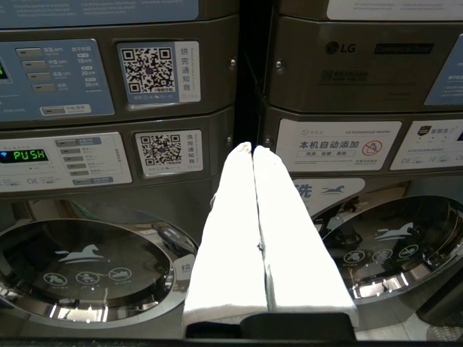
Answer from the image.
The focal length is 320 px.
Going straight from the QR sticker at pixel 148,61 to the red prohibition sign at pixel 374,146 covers 0.39 m.
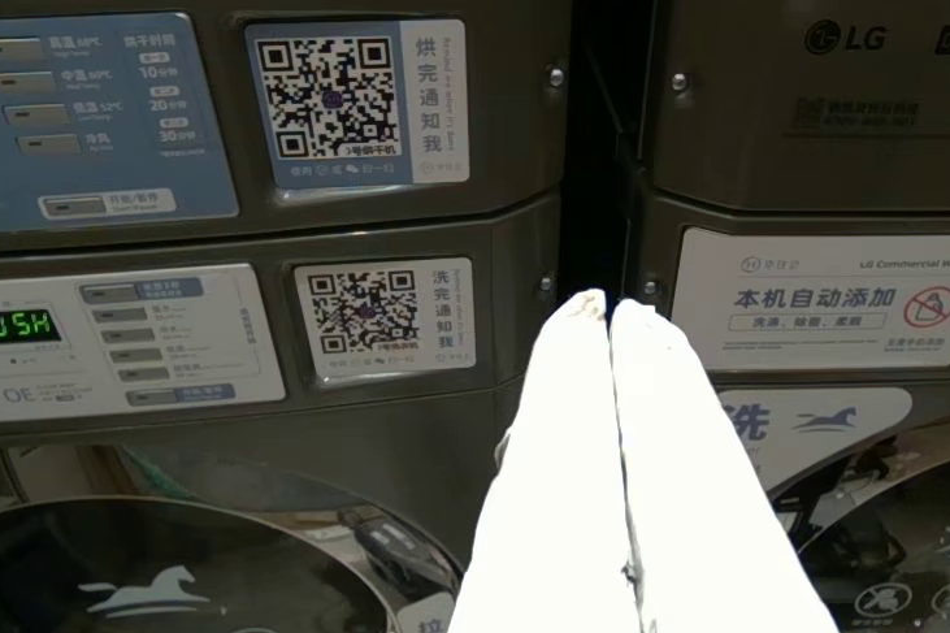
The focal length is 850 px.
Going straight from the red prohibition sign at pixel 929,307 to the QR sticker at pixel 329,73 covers 0.39 m.
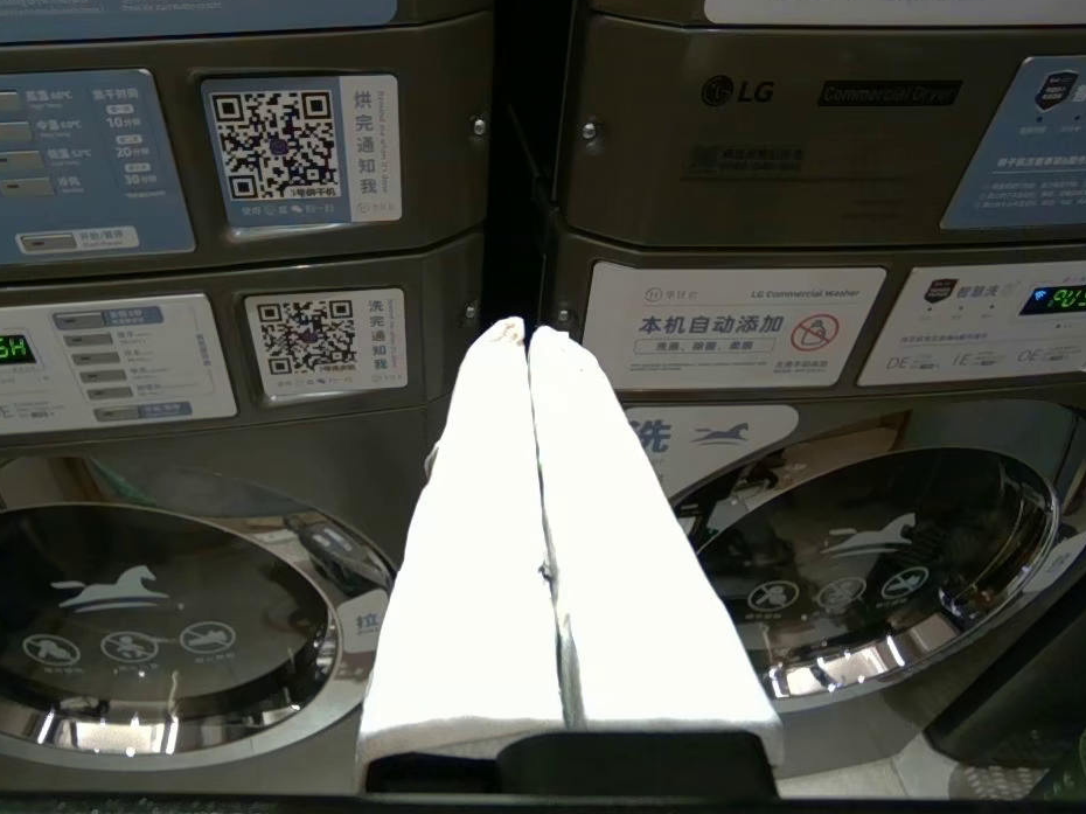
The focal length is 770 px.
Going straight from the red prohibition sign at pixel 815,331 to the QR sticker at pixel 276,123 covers 0.39 m.
